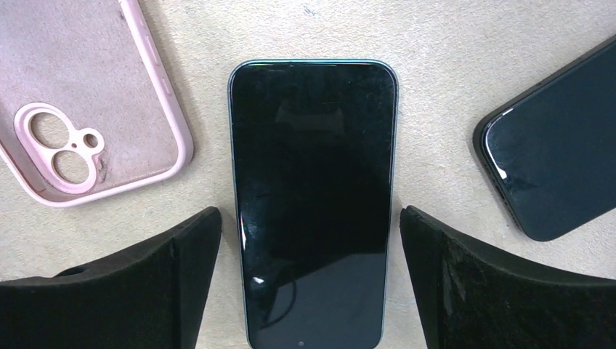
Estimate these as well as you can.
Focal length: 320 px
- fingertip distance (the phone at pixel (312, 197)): 0.4 inches.
